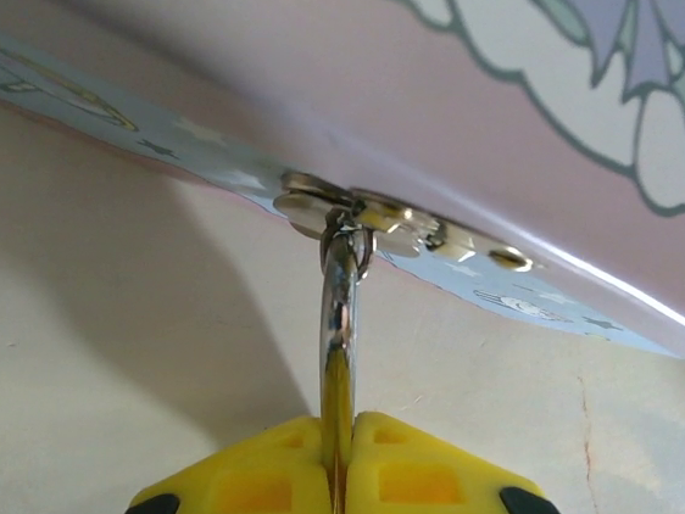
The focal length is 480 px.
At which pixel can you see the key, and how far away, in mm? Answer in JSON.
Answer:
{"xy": [338, 335], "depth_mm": 71}

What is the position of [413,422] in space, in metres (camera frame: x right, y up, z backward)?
(0.019, -0.044, -0.128)

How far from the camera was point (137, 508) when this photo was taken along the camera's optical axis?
59mm

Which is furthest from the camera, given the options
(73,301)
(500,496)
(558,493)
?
(558,493)

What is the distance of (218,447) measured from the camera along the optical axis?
0.105 m

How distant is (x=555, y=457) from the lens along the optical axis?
0.154 m

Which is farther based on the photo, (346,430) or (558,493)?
(558,493)

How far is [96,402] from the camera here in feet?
0.306

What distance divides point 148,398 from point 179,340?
0.013 metres

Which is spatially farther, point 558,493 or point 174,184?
point 558,493

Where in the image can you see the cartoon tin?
(489, 79)

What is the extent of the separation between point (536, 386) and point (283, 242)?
0.307 ft

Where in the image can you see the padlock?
(410,228)

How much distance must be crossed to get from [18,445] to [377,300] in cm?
8.1

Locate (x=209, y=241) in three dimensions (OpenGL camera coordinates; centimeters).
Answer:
(-2.8, 0.3, -10.1)

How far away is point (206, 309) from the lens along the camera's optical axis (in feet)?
0.333

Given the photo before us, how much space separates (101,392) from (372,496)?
6.1 centimetres

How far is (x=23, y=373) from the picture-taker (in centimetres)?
8.7

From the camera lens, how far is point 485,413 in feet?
0.457

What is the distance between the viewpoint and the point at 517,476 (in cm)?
6.7
